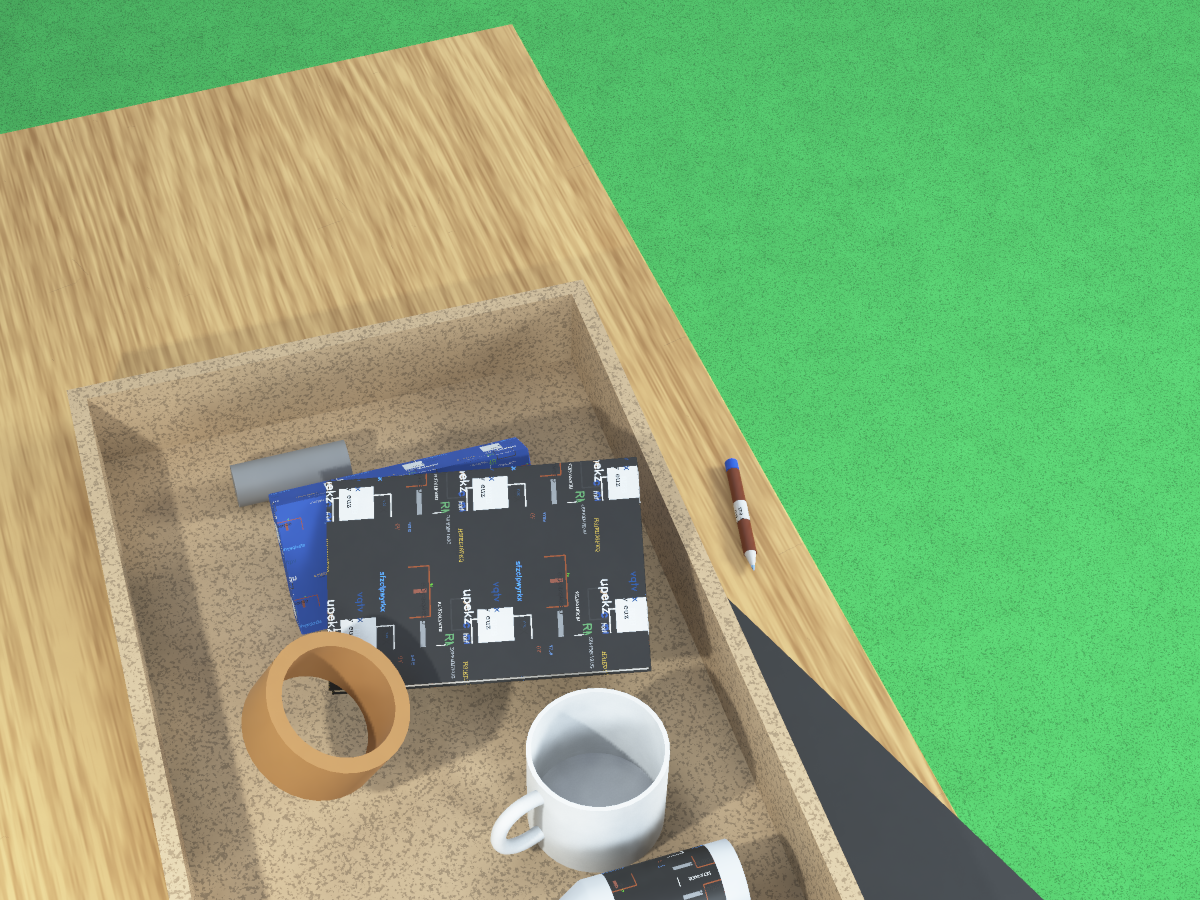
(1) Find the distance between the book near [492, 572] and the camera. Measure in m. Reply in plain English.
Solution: Roughly 1.32 m from the viewpoint.
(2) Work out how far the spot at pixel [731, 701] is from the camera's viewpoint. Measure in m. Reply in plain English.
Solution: 1.34 m, roughly.
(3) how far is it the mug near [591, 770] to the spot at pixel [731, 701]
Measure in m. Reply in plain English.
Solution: I get 0.11 m.
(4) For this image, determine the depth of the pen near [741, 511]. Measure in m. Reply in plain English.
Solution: The pen near [741, 511] sits about 1.47 m away.
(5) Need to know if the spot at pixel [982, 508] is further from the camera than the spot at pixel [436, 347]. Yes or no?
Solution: Yes
